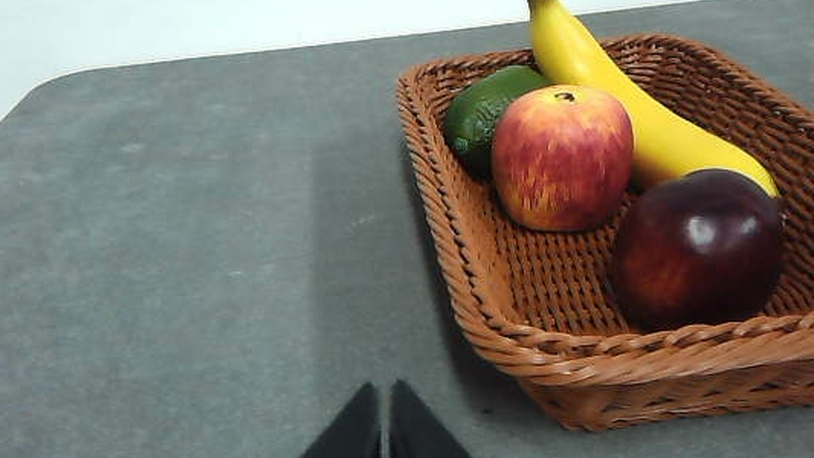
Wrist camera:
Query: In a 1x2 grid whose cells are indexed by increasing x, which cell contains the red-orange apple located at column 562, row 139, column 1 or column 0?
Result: column 1
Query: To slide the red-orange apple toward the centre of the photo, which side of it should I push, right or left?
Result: right
